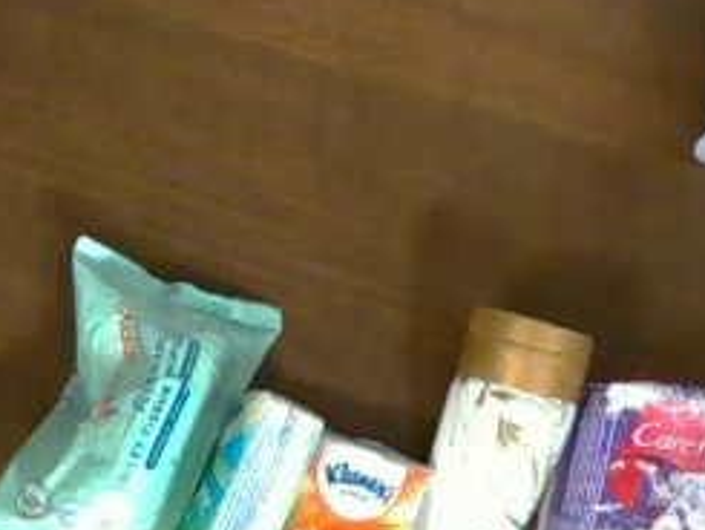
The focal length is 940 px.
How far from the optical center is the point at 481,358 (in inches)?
13.82

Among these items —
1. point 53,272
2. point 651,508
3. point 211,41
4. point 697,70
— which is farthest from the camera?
point 697,70

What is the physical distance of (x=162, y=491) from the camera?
1.057ft

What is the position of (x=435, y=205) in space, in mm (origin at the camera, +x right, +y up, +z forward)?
(34, 24, 395)

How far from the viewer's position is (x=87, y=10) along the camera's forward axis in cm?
37.9

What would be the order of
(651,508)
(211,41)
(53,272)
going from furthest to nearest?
(211,41) > (53,272) > (651,508)

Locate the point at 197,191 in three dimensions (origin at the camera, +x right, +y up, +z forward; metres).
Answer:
(-0.063, 0.029, 0.378)

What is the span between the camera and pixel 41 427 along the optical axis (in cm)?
33.3

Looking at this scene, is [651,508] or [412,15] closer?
[651,508]

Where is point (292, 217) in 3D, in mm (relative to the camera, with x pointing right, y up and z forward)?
(-25, 19, 383)

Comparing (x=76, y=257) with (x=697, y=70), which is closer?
(x=76, y=257)

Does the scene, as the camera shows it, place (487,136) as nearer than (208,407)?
No

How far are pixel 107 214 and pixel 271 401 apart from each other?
0.341 feet

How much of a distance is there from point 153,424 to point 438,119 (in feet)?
0.576

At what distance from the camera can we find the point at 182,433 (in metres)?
0.327

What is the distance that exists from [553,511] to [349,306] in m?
0.113

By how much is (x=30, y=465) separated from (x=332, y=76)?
0.643ft

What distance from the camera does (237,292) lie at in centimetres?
37.5

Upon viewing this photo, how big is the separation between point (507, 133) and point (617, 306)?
0.286ft

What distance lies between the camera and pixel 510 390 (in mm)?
343

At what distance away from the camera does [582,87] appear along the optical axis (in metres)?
0.414

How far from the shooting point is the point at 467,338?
1.189ft
